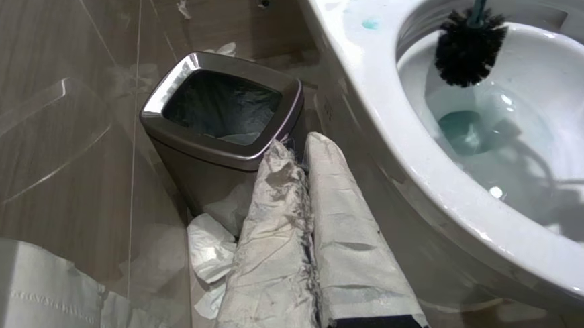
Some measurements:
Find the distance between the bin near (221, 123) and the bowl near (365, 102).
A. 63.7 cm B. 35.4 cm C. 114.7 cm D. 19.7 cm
B
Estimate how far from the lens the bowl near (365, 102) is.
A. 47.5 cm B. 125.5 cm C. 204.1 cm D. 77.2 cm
A
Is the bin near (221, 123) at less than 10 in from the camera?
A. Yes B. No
B
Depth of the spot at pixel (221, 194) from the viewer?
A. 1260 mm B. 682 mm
B
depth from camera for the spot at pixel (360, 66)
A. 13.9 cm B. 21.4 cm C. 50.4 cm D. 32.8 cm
C
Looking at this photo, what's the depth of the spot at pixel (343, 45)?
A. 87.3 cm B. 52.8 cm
B
